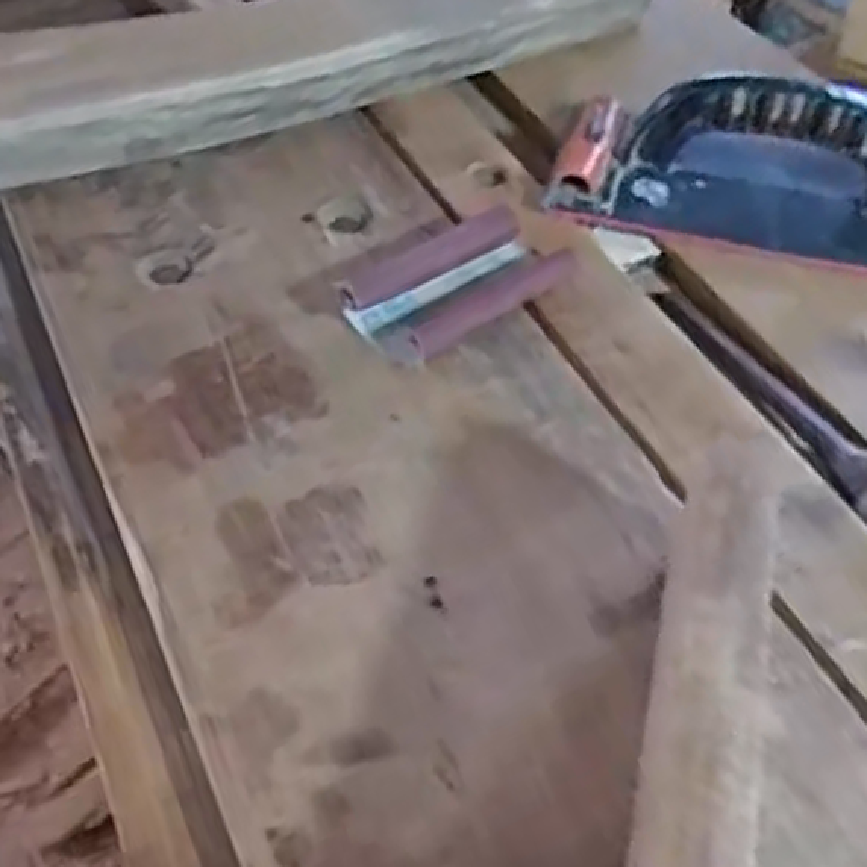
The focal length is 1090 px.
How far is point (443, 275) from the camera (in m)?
0.492
